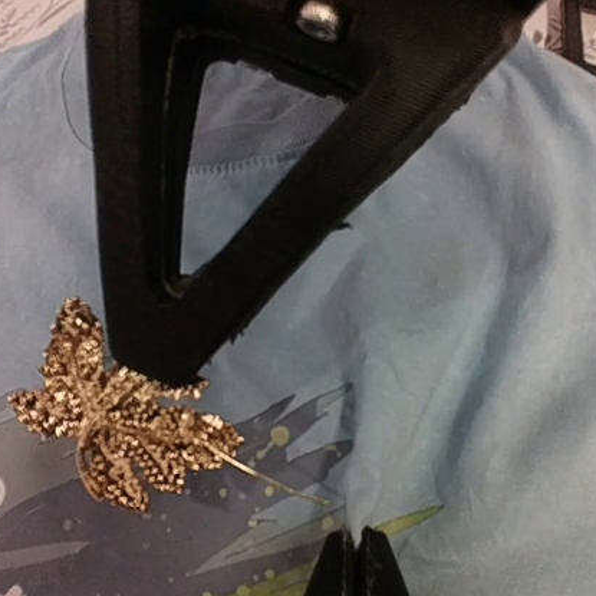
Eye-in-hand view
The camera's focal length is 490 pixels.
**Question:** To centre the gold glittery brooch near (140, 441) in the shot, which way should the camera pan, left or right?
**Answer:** left

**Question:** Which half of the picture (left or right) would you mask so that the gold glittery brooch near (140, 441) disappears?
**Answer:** left

